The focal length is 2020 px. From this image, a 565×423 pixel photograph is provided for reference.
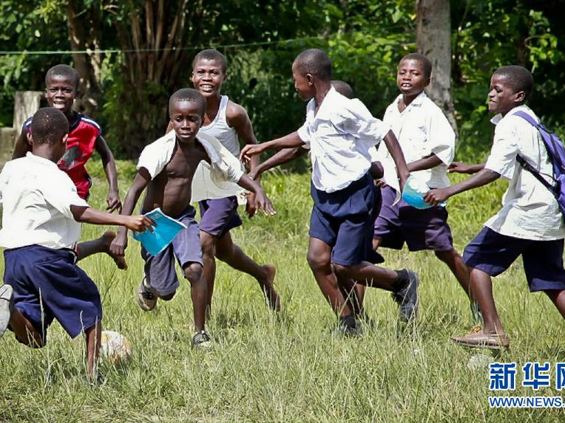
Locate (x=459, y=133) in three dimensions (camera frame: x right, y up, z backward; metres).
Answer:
(2.38, 1.05, -27.18)

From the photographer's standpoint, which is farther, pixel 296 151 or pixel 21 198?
pixel 296 151

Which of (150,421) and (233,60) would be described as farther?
(233,60)

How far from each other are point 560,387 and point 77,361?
8.32ft

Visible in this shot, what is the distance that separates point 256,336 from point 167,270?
117 cm

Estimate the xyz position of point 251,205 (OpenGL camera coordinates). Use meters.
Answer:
(-0.19, 0.04, -12.65)

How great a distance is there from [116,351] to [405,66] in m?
3.75

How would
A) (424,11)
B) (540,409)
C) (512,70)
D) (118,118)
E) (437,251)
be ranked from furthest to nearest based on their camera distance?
(118,118)
(424,11)
(437,251)
(512,70)
(540,409)

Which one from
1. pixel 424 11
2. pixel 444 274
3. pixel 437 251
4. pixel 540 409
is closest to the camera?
pixel 540 409

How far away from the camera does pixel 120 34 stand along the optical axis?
28.7m

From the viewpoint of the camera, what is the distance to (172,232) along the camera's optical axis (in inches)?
419

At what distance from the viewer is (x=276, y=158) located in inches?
509

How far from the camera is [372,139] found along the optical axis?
12315 mm

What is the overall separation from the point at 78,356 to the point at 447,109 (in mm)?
12818

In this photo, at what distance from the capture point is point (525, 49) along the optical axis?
27455 millimetres

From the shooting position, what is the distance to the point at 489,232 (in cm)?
1149

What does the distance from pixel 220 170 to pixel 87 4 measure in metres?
13.1

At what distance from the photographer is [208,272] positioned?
13177 mm

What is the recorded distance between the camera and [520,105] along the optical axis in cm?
1165

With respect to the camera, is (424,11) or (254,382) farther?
(424,11)

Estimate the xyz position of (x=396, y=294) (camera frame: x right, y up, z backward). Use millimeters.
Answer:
(753, -554, -13402)

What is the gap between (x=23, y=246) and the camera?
995 cm

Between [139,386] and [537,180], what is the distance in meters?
2.75
